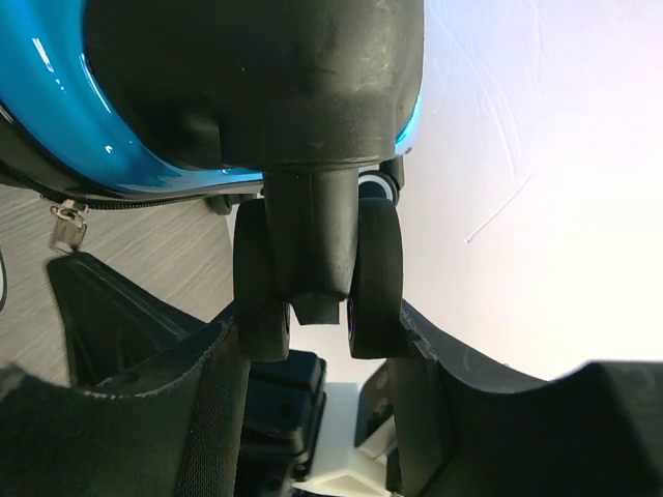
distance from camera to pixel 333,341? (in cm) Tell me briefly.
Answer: Pixel 333,341 appears at a camera distance of 67.1 cm.
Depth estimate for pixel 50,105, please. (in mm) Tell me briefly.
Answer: Looking through the camera, pixel 50,105 is about 101 mm away.
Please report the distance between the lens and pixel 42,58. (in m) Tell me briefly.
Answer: Looking through the camera, pixel 42,58 is about 0.094 m away.
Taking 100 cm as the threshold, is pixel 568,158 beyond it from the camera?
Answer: no
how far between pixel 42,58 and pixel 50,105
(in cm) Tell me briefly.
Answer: Measured in 3D, the distance from pixel 42,58 to pixel 50,105 is 1.2 cm.
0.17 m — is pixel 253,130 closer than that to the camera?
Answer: yes
